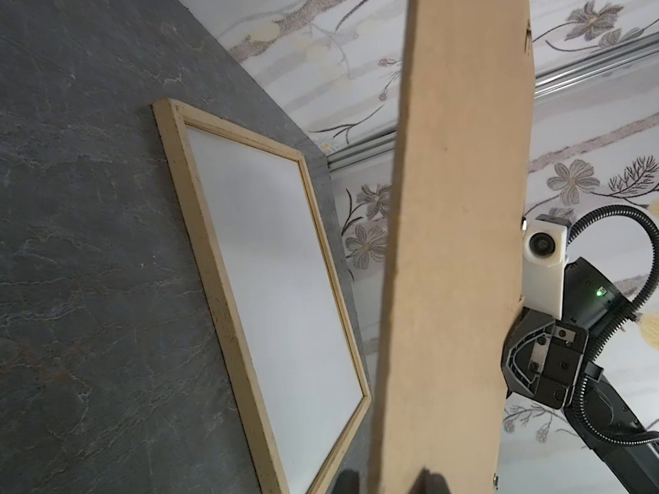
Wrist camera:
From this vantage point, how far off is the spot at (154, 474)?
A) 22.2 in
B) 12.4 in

B)

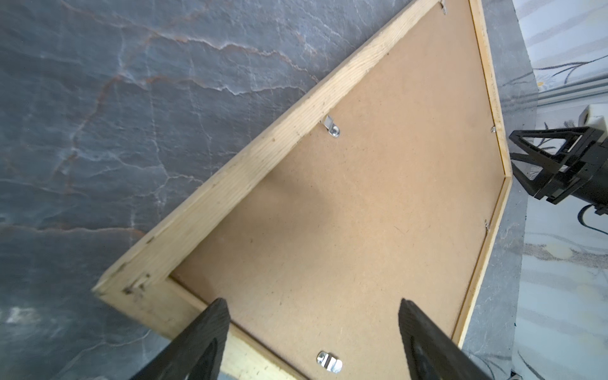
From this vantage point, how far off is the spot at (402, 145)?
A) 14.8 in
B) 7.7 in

B)

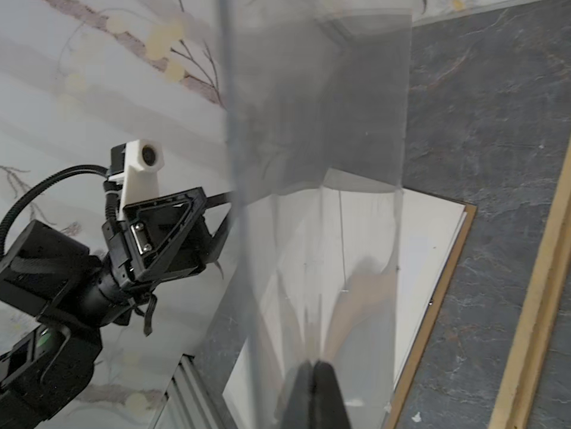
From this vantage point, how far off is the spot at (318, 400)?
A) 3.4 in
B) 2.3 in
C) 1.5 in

A)

